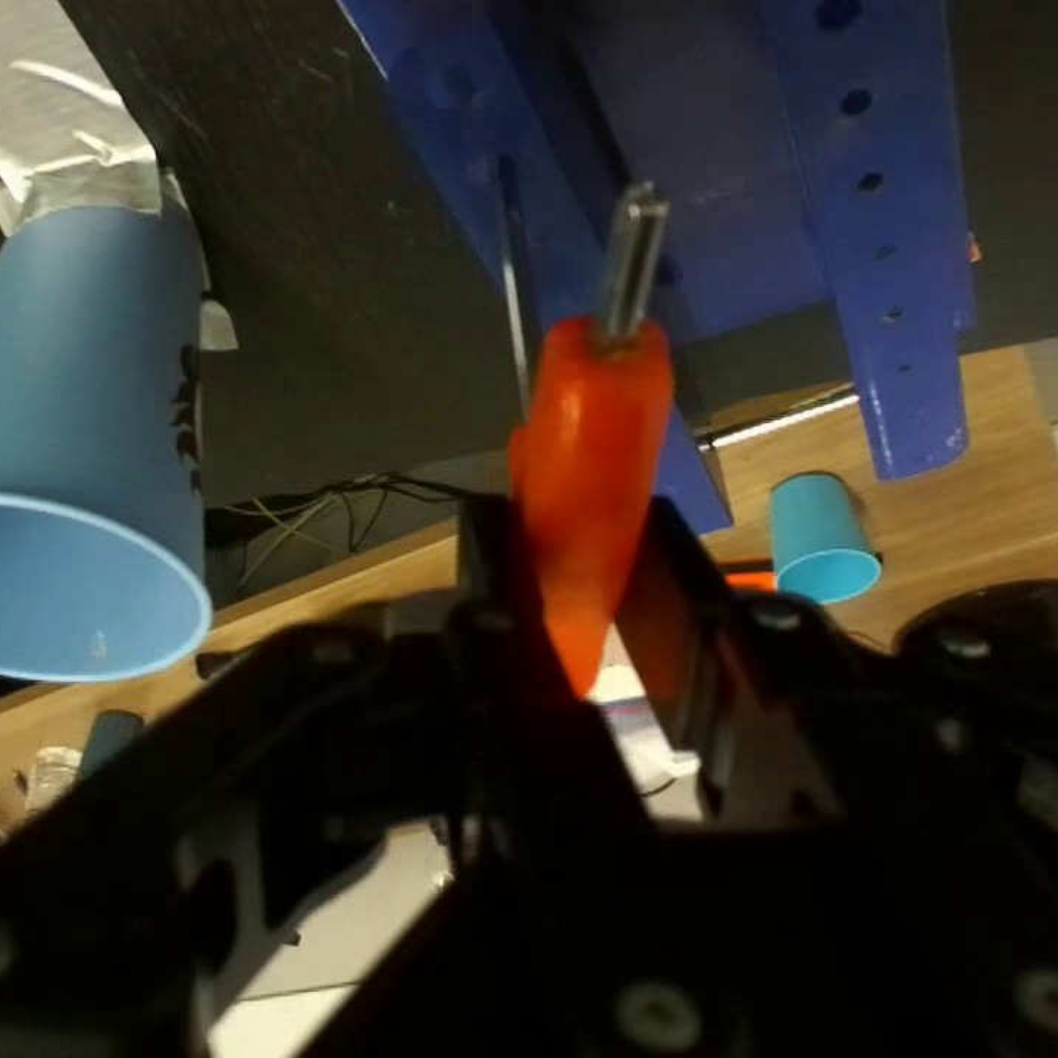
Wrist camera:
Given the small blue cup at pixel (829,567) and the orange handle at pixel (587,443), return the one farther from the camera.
The small blue cup is the farther one.
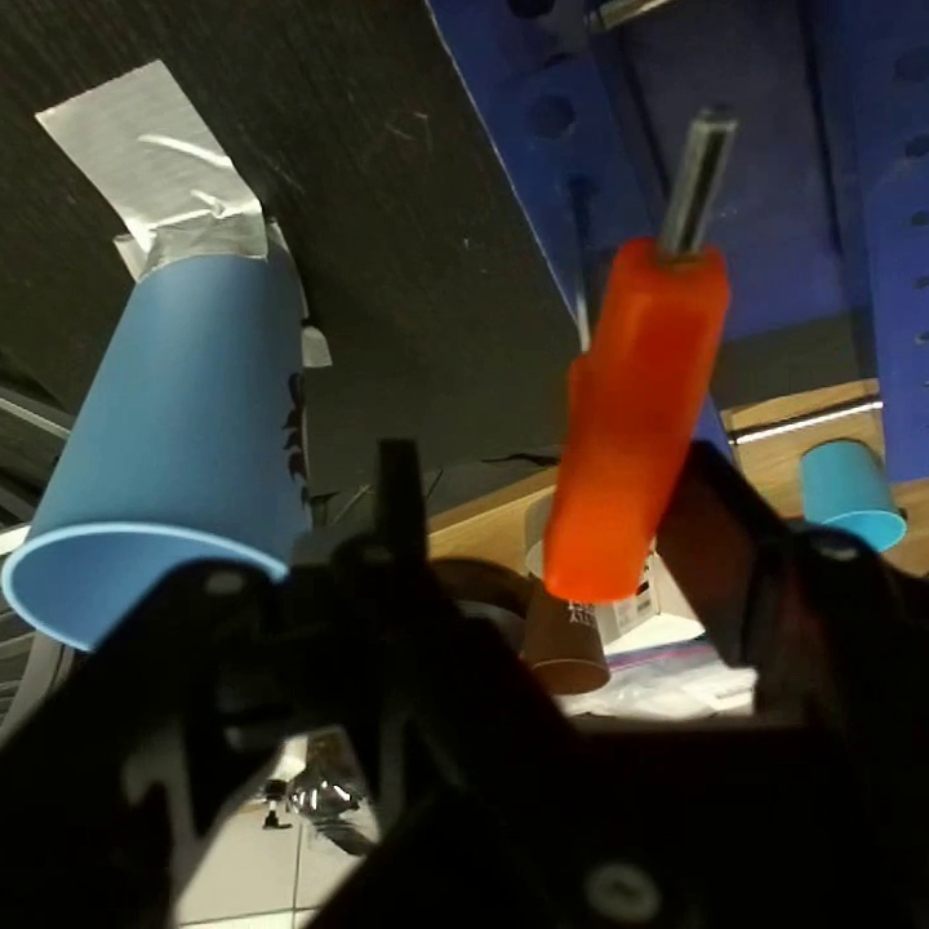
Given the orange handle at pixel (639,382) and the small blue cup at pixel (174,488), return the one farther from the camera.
The small blue cup is the farther one.
